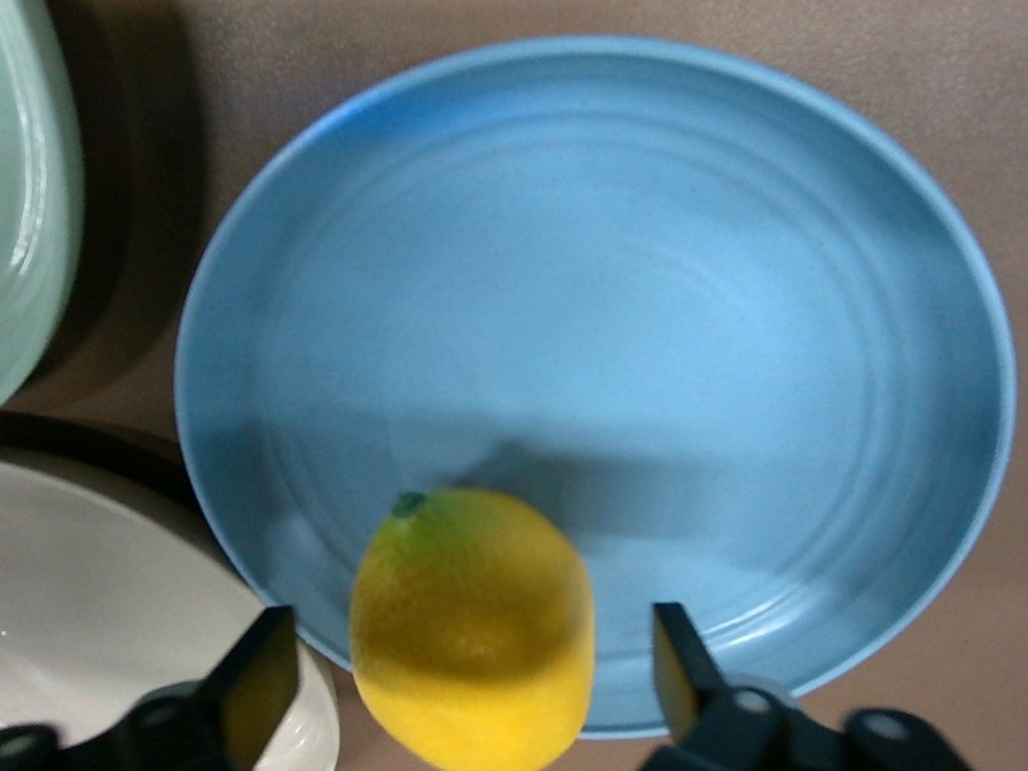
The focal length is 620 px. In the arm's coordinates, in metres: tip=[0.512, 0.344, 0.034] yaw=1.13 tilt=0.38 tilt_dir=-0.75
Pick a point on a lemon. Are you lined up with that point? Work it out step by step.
Lemon: pixel (473, 628)
Spot straight below the gripper: (477, 614)
Offset right in the image ≈ 0.002 m
Offset up in the image ≈ 0.012 m (measured in the arm's xy plane; from this camera angle, the point appears below the landing spot)
Image right, in the arm's axes = (cos(yaw), sin(yaw)) = (cos(1.13), sin(1.13)) = (0.427, 0.904)
Image up, in the arm's axes = (-sin(yaw), cos(yaw)) = (-0.904, 0.427)
Move = offset right × image right + offset up × image up = 0.002 × (0.427, 0.904) + 0.012 × (-0.904, 0.427) = (-0.010, 0.007) m
Goal = tip + move = (0.512, 0.344) + (-0.010, 0.007) = (0.502, 0.351) m
Distance to move = √((-0.010)² + 0.007²) = 0.012 m
Lined up (within 0.02 m)? 0.012 < 0.02, so yes
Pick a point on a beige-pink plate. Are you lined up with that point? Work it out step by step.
Beige-pink plate: pixel (95, 619)
Spot straight below the gripper: (477, 614)
Offset right in the image ≈ -0.155 m
Offset up in the image ≈ -0.056 m
Image right, in the arm's axes = (cos(yaw), sin(yaw)) = (cos(1.13), sin(1.13)) = (0.427, 0.904)
Image up, in the arm's axes = (-sin(yaw), cos(yaw)) = (-0.904, 0.427)
Move = offset right × image right + offset up × image up = -0.155 × (0.427, 0.904) + (-0.056) × (-0.904, 0.427) = (-0.016, -0.164) m
Goal = tip + move = (0.512, 0.344) + (-0.016, -0.164) = (0.496, 0.180) m
Distance to move = √((-0.016)² + (-0.164)²) = 0.165 m
Lined up (within 0.02 m)? 0.165 ≥ 0.02, so no
